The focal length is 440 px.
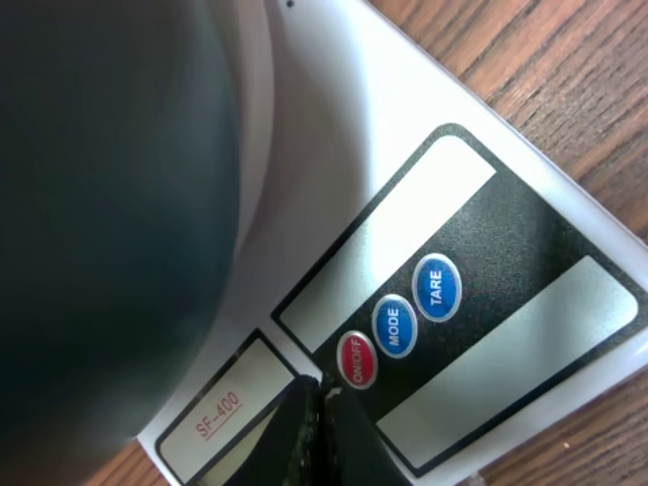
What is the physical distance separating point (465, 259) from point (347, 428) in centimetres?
4.5

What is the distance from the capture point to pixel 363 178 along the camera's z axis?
10.2cm

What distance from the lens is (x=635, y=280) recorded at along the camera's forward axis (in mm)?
82

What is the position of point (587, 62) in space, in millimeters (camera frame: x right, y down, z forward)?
(59, -40, 96)

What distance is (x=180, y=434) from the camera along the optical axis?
0.466 ft

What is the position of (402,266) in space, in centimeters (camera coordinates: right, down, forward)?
(1.8, 0.5, 10.1)

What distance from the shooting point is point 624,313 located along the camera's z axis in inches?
3.29

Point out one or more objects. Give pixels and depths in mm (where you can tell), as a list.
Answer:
- red button (357, 358): 110 mm
- bowl (57, 203)

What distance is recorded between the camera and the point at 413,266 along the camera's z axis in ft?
0.328

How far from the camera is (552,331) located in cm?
8.9

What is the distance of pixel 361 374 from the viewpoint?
0.363 feet

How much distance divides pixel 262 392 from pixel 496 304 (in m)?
0.069

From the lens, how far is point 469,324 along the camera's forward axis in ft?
0.317

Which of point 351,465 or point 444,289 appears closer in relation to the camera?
point 351,465

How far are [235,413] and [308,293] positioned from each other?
47 mm

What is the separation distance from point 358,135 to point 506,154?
1.29 inches

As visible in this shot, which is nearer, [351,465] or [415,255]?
[351,465]

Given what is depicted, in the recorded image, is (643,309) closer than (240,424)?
Yes
